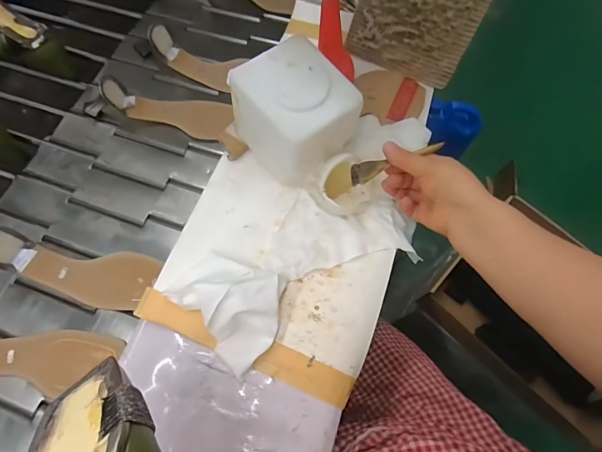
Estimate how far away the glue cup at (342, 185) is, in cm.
44.1
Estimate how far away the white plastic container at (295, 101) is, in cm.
43.5
